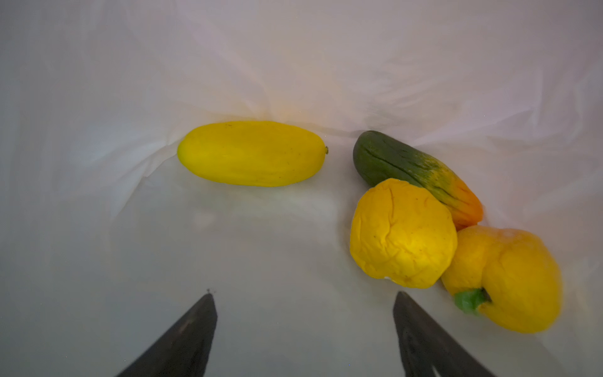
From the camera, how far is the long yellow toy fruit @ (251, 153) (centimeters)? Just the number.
17.3
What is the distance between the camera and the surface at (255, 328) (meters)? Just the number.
0.148
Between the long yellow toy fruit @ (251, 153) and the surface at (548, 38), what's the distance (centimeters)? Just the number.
50.0
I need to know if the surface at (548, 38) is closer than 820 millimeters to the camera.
Yes
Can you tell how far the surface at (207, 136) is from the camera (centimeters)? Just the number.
17.1
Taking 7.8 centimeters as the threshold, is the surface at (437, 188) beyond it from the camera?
Yes
